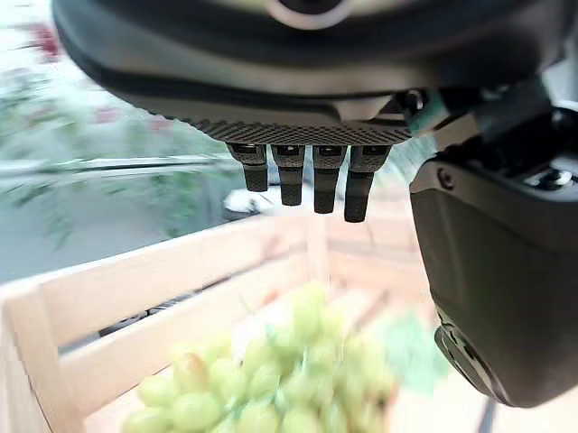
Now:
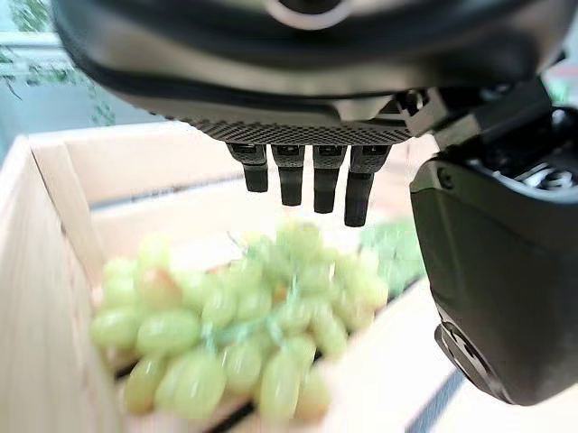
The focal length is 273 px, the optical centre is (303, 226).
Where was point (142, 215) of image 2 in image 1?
[114, 347]
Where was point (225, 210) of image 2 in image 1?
[203, 325]
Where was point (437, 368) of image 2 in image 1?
out of view
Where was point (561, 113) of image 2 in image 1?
on the gripper
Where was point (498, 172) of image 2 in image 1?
on the gripper
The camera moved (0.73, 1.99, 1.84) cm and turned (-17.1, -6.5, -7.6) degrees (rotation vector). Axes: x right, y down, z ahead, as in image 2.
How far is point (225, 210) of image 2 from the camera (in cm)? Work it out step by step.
Same point in image 1: (203, 325)
Lens distortion: small
Without the rotation = (203, 325) rotated by (17.1, 6.5, 7.6) degrees = (235, 227)
Parallax in y = 227 - 210 = 17 px
Pixels from centre = 227 - 226 = 1 px
Depth = (focal length · move down - pixels from centre · move ahead) / parallax = (273 · 1.99 - 1 · 1.84) / 17 = (543.27 - 1.84) / 17 = 541.43 / 17 = 31.8 cm
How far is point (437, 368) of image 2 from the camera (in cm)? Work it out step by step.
Same point in image 1: out of view, so can't triangulate
Depth ≈ 15.8 cm
